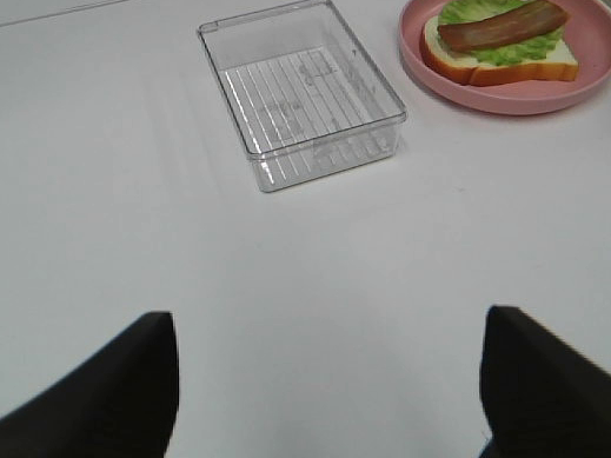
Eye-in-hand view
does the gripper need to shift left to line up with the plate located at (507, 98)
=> No.
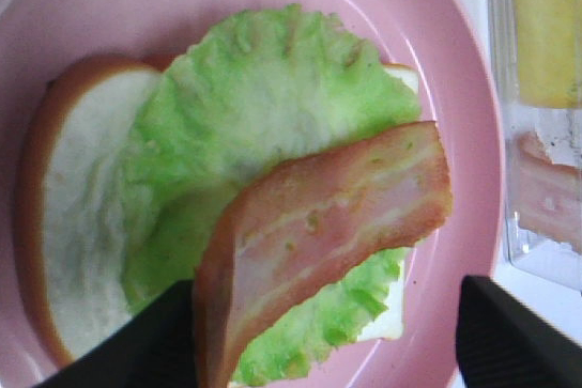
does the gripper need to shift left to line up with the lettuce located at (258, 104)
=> Yes.
